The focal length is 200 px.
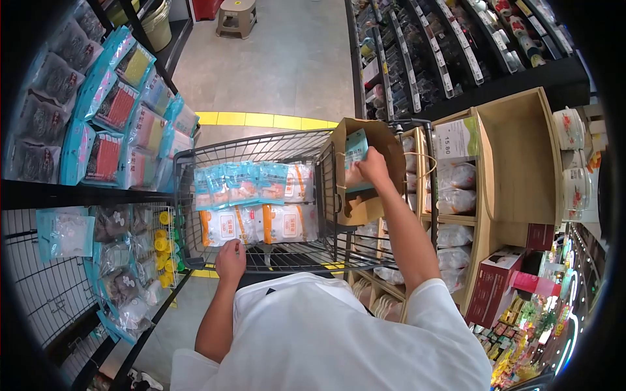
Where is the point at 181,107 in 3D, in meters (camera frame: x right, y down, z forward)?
(-0.613, -0.424, 0.769)

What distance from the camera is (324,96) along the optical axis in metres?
1.41

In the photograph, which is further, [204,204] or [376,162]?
[204,204]

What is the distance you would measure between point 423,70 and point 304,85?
2.878ft

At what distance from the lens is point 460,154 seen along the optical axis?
0.55m

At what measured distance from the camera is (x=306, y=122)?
135.8 centimetres

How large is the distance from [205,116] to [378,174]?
1.22 m

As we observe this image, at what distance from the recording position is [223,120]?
47.23 inches

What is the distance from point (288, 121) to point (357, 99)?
22.84 inches

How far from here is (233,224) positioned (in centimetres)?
74.5

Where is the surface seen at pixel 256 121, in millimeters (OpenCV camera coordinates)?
(-338, -485, 1258)

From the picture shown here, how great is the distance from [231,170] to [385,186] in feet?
1.83

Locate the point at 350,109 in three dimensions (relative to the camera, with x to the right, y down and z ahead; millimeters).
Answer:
(340, -658, 1446)

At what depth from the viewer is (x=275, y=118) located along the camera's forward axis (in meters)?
1.30

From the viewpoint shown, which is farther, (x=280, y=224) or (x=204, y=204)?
(x=280, y=224)

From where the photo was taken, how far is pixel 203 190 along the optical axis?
0.70 m

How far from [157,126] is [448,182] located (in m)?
1.15

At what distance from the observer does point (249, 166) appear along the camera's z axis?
0.77 meters

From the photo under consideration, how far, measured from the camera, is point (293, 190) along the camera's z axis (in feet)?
2.80

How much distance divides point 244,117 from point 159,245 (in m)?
0.96
